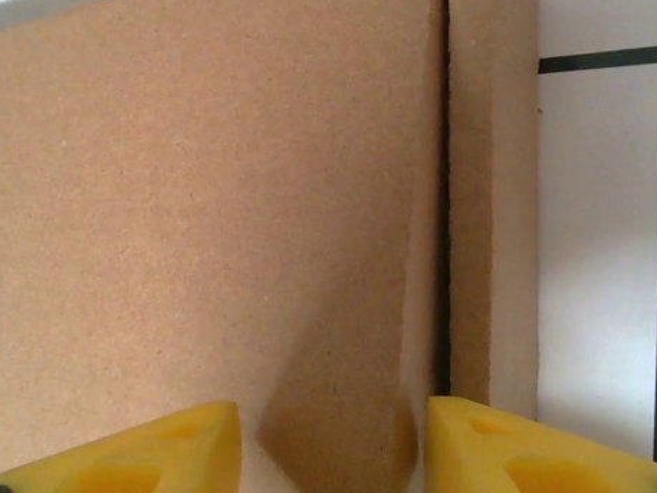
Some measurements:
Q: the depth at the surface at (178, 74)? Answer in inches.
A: 4.6 inches
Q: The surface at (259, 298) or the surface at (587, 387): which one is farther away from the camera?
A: the surface at (587, 387)
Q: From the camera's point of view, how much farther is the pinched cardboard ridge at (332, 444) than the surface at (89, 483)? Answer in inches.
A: 0.9 inches
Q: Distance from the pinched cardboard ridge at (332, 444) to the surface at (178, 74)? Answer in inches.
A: 3.1 inches
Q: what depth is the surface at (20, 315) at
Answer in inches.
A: 5.3 inches
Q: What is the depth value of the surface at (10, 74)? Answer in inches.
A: 5.9 inches
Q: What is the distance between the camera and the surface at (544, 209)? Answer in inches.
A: 5.6 inches
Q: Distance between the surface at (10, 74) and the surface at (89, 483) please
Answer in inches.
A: 4.8 inches
